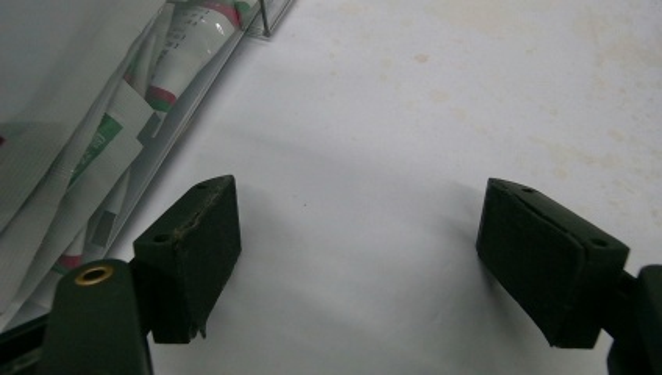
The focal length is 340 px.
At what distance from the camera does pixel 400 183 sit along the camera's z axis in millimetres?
114

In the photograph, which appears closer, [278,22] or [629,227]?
[629,227]

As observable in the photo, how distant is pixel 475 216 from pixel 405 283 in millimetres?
33

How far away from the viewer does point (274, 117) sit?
0.125 m

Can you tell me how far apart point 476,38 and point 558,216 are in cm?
10.8

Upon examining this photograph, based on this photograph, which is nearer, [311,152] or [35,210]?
[35,210]

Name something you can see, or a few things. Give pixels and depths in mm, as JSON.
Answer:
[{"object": "box wall", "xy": [211, 74], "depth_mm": 122}]

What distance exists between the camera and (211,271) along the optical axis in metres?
0.074

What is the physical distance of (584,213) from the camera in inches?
4.32

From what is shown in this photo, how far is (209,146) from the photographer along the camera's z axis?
4.69 inches

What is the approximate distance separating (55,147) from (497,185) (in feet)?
0.332

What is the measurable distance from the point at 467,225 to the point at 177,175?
9.6 cm

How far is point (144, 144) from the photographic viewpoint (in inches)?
3.88

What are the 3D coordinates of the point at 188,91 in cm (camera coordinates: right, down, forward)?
(-4.9, -3.3, 11.6)

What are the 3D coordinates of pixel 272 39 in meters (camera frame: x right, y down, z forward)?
(-0.025, -0.063, 0.145)

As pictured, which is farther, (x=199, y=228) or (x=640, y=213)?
(x=640, y=213)

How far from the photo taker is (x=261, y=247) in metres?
0.103

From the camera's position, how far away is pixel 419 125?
125 millimetres
